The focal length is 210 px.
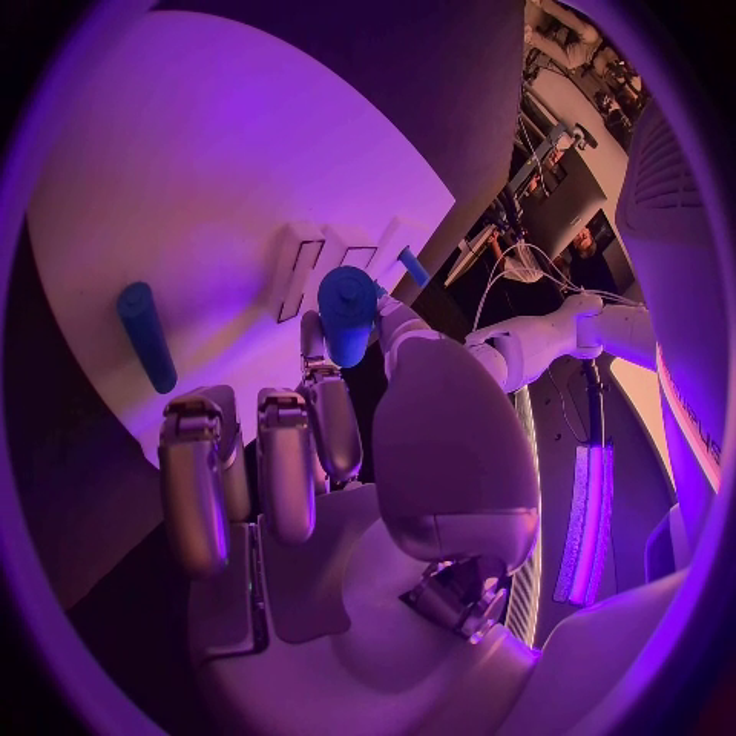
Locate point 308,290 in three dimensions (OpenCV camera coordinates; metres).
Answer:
(-0.036, -0.041, 0.133)

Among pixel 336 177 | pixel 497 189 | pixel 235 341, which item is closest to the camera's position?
pixel 336 177

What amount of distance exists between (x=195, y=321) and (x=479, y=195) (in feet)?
1.623

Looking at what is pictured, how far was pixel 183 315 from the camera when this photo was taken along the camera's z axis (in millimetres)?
76

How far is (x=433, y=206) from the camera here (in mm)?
211

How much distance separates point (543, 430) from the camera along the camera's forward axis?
75.29 inches

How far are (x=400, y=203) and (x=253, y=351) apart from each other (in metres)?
0.162

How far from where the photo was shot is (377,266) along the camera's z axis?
0.669ft

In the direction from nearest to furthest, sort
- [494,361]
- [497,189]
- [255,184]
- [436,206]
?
[255,184], [436,206], [494,361], [497,189]

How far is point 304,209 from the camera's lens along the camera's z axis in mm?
95

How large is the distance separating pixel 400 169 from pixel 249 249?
0.380 feet

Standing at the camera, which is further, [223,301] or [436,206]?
[436,206]

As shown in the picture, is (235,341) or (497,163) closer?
(235,341)

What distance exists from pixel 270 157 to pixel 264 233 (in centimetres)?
3.2

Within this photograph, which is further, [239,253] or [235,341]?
[235,341]

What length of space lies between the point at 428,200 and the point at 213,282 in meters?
0.216

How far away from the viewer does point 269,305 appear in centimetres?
12.8

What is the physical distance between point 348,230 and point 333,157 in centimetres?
4.8

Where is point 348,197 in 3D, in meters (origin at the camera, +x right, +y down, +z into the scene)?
(-0.008, -0.085, 0.112)

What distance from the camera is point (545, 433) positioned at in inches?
73.23

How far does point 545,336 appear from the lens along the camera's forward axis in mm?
309

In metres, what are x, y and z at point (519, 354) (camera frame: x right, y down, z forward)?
(0.289, -0.018, 0.315)

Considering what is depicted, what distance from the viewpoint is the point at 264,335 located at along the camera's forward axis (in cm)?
15.1
